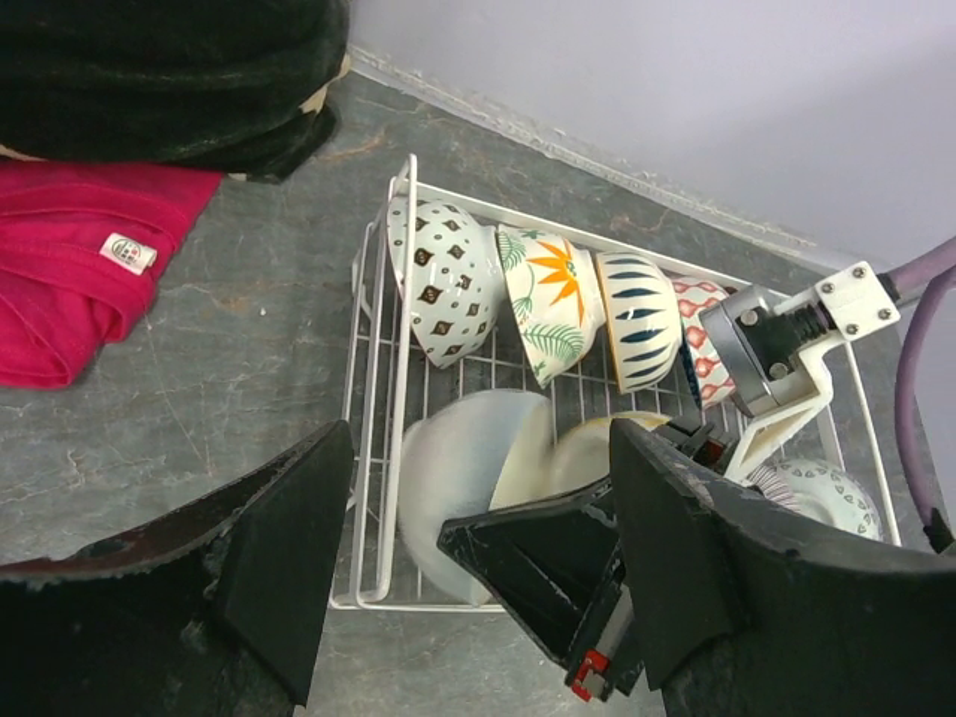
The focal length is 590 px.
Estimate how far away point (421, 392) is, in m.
0.45
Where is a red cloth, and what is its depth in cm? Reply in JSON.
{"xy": [70, 299], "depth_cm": 34.6}
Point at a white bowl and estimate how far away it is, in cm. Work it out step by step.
Location: (643, 312)
Endpoints: (631, 253), (654, 383)
Size in the image = √((654 - 631)² + (383 - 253)²) = 132 px
True size ≈ 9.6 cm
Depth = focal length × true size / size in the image = 590 × 9.6 / 132 = 42.9 cm
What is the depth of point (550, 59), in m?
0.53
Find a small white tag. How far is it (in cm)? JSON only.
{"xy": [121, 250], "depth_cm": 36.0}
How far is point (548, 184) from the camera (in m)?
0.60
